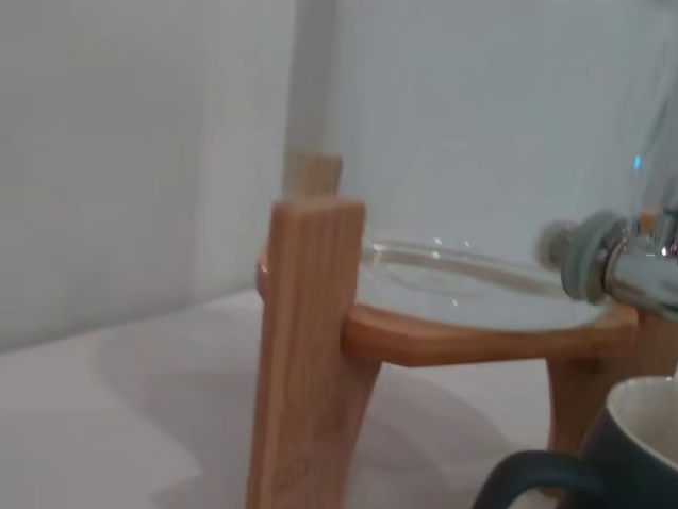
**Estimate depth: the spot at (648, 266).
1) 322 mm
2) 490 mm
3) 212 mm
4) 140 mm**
3) 212 mm

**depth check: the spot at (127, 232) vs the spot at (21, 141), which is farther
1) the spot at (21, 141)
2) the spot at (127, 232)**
2) the spot at (127, 232)

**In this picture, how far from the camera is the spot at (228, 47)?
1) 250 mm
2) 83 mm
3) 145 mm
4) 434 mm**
4) 434 mm

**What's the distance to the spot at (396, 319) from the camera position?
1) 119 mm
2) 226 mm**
2) 226 mm

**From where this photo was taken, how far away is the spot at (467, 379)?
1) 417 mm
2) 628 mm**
1) 417 mm

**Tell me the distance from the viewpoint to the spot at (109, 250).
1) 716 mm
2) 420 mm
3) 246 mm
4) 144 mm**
2) 420 mm

